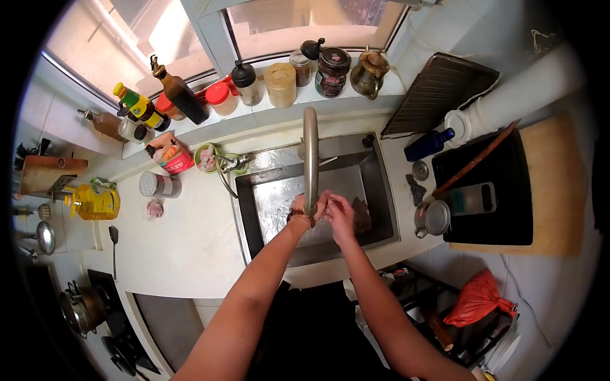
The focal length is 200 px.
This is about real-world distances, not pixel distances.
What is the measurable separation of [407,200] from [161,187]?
914 millimetres

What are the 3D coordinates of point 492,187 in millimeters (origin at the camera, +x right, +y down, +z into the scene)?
(618, 4, 443)

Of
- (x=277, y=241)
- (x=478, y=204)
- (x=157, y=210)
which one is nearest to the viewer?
(x=277, y=241)

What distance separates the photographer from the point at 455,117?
472 millimetres

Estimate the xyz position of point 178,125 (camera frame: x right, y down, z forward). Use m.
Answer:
(-0.442, -0.205, 0.525)

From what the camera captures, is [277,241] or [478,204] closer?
[277,241]

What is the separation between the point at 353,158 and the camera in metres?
0.892

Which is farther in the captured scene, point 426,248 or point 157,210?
point 426,248

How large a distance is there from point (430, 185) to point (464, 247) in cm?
40.7

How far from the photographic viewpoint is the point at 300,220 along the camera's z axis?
19.00 inches

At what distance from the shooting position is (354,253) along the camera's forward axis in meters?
0.455

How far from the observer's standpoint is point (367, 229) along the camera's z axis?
35.31 inches

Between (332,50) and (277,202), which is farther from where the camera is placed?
(277,202)

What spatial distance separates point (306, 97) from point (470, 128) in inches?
20.99

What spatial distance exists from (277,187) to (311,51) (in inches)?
24.51

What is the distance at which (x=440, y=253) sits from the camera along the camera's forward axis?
0.888m

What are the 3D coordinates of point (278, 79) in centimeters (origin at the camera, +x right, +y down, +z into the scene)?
(-7.9, -26.8, 43.3)

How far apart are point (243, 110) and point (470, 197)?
33.01 inches

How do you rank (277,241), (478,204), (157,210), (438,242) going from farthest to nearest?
1. (438,242)
2. (157,210)
3. (478,204)
4. (277,241)

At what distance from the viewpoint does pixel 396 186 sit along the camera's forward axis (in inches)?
27.94

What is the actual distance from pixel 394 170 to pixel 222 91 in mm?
659

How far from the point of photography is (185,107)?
1.356ft

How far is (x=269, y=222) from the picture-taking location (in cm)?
88.7
